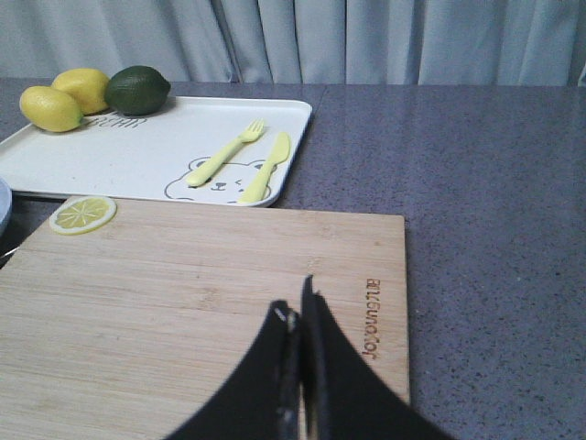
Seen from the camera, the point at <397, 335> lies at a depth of 29.5 centimetres.
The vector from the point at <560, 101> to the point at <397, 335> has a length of 49.7 centimetres.
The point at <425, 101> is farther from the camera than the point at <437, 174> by 15.9 centimetres.
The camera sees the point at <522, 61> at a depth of 65.7 centimetres.
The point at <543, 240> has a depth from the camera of 38.8 centimetres.
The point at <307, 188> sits 47.4 centimetres from the camera.
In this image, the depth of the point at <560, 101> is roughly 62.0 centimetres.
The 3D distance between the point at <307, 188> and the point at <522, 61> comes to 41.3 centimetres.
